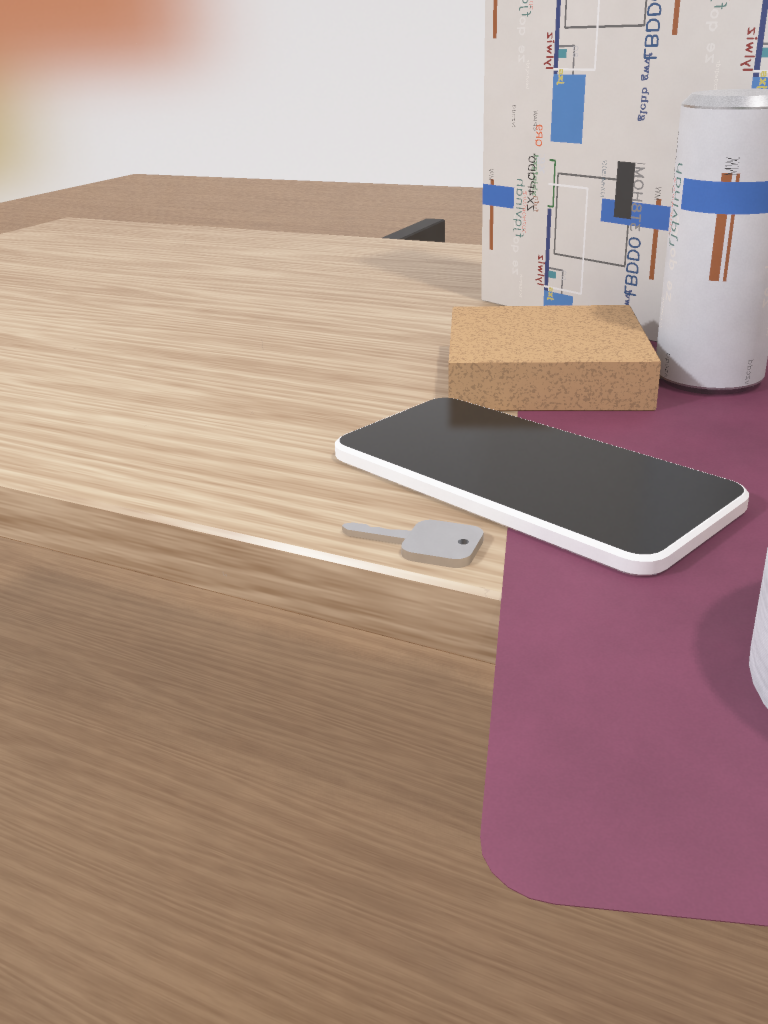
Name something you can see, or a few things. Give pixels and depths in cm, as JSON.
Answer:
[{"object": "can", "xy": [717, 246], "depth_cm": 43.1}, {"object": "phone", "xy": [548, 483], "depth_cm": 36.4}]

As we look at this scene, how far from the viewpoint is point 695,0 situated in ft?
1.51

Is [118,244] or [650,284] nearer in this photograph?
[650,284]

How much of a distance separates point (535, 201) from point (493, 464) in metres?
0.26

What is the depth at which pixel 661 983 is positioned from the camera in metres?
0.88

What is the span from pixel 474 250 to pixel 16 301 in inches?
13.99

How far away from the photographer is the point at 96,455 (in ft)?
1.39

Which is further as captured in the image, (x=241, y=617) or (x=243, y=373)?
(x=241, y=617)

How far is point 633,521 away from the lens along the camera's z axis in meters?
0.33

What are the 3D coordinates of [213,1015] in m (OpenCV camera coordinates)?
(-0.154, 0.455, 0.861)

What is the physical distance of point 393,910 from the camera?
95.7 centimetres

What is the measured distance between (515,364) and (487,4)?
0.830 feet

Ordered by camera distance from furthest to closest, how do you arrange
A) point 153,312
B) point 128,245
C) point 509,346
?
point 128,245 → point 153,312 → point 509,346

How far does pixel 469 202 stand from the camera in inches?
184.07

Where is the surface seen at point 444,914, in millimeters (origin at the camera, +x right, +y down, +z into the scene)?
(60, 402, 950)

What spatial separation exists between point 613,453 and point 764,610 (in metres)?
0.14

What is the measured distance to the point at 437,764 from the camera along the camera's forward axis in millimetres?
1143

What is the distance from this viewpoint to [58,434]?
0.45 metres
